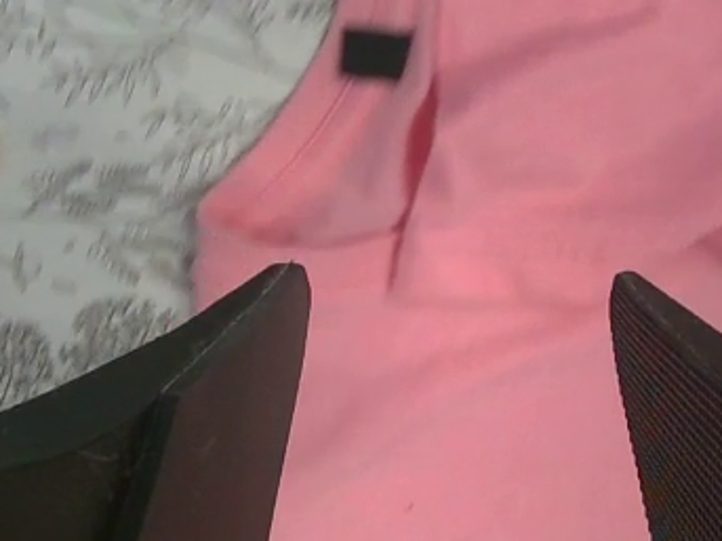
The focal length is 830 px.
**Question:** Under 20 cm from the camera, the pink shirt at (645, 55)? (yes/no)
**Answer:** no

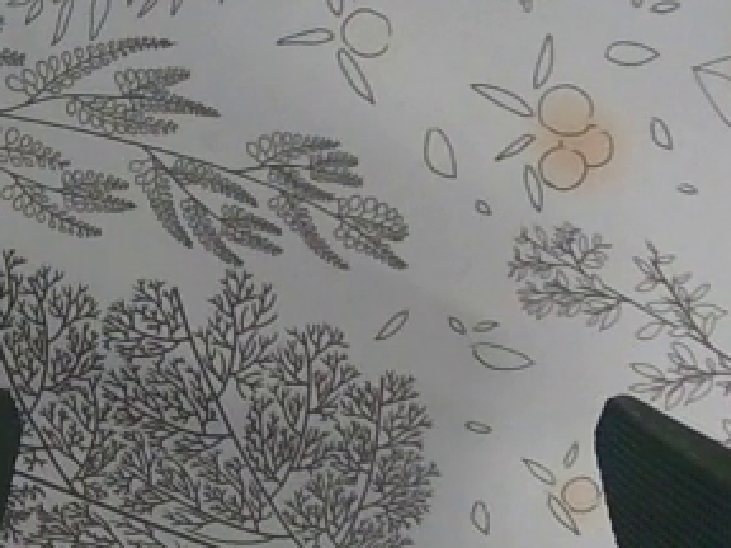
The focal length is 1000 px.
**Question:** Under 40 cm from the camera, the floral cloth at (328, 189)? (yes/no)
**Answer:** yes

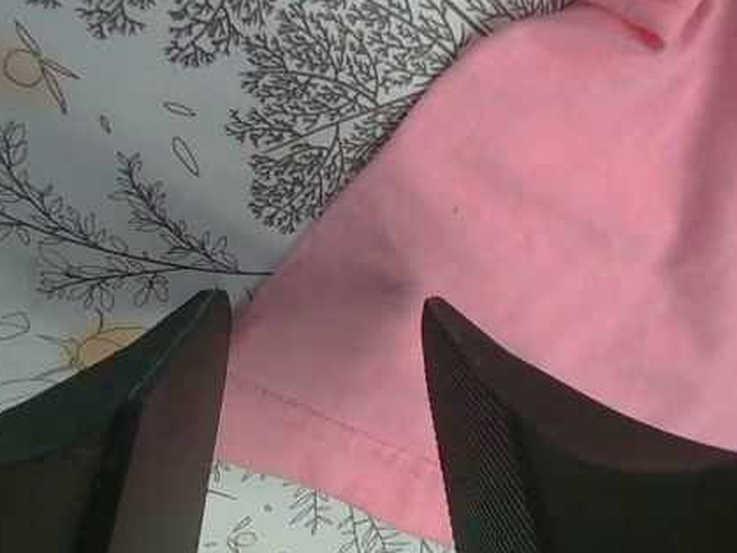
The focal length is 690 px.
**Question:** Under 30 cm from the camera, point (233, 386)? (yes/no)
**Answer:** yes

